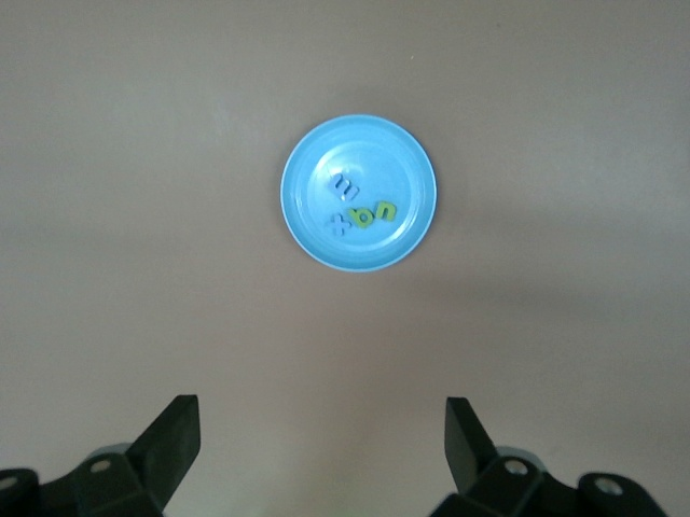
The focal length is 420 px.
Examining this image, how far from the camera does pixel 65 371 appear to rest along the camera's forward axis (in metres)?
0.640

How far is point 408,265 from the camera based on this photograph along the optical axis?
0.580m

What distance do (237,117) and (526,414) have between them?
591mm

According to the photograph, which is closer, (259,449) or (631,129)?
(631,129)

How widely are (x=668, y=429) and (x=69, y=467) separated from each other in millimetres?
940

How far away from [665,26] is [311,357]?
620mm

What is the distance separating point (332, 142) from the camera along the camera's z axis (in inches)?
21.27

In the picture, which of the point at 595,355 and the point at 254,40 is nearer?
the point at 254,40

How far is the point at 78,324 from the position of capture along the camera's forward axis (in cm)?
62.2

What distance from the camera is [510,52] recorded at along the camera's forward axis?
1.690ft

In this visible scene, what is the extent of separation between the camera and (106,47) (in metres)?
0.535

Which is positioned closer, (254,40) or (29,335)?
(254,40)

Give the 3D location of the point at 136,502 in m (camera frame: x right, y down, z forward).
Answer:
(-0.043, 0.049, 0.085)

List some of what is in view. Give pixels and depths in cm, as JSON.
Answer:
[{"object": "blue plate", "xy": [376, 151], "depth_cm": 54.3}]

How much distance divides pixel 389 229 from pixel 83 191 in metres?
0.428

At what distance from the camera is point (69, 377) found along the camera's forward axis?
2.108ft

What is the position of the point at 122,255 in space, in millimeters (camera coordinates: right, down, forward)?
(-324, -11, 595)

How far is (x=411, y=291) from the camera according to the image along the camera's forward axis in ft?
1.929
